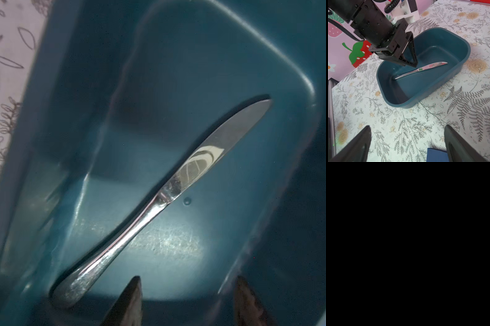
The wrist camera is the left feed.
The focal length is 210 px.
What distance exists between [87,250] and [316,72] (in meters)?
0.183

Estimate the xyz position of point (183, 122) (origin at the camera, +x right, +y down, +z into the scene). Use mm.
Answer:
(13, -23, 128)

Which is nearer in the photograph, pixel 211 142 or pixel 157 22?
pixel 157 22

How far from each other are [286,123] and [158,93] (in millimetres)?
94

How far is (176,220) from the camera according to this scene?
0.146 m

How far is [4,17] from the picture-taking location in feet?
0.350

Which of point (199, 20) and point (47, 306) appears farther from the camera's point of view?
point (47, 306)

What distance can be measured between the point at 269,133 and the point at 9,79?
15.4cm

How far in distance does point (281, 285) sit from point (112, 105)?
154 mm

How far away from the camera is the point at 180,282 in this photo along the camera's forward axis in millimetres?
162

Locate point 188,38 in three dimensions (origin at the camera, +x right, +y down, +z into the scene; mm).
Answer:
(15, -64, 115)

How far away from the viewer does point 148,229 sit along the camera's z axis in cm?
14.4

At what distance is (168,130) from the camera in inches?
5.02

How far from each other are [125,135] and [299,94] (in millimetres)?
121

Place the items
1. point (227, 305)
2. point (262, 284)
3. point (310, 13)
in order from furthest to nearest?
point (227, 305)
point (262, 284)
point (310, 13)

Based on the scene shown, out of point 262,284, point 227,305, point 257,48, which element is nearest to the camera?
point 257,48

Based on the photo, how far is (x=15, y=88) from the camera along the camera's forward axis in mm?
114

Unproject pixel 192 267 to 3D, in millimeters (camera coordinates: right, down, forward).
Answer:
(24, 78, 161)

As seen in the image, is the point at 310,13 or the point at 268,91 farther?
the point at 268,91

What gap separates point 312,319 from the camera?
0.108 m

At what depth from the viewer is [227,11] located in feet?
0.365

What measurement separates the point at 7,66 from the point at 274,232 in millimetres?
189

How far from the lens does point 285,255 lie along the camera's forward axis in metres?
0.136
